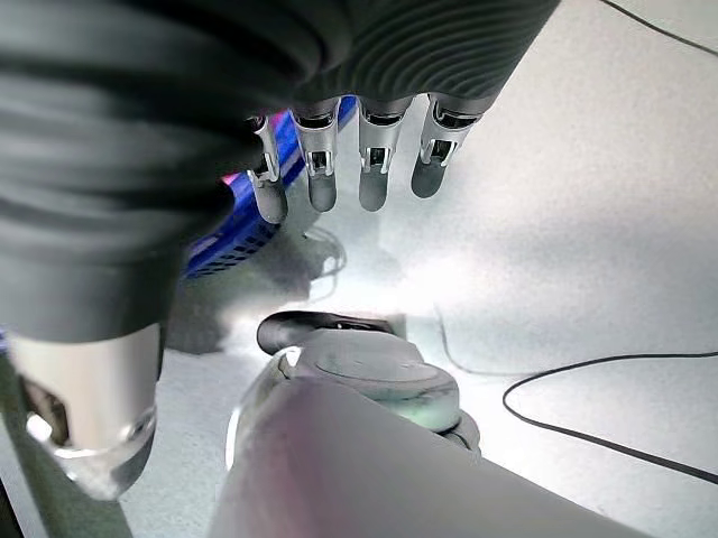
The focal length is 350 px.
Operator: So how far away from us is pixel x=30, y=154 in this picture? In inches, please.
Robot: 1.5
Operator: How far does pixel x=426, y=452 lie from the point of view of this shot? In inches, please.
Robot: 4.6
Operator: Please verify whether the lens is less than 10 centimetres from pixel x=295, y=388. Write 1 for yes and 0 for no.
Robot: 0
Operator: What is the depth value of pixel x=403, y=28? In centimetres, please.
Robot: 6.3
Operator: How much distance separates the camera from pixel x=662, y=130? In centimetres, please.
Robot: 59.1
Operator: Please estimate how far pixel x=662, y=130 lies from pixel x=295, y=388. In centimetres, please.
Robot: 77.4
